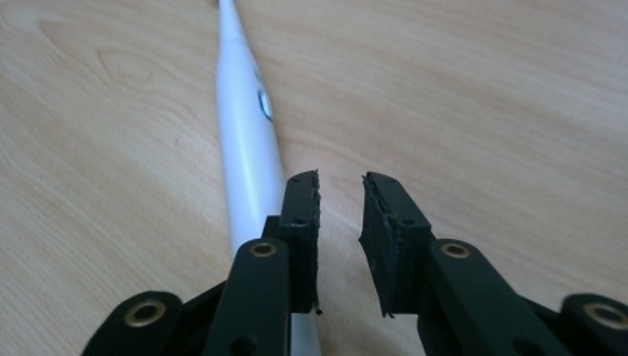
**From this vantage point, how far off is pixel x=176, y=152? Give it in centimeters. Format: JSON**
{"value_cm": 15.8}

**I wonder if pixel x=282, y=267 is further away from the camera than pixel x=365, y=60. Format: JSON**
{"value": false}

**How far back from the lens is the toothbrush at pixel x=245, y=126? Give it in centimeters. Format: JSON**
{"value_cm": 14.2}

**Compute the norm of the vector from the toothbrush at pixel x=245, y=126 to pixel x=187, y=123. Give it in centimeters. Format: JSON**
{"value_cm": 4.2}

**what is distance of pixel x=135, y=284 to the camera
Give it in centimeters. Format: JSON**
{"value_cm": 13.2}

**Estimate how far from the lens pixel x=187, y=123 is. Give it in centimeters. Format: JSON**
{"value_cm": 16.5}

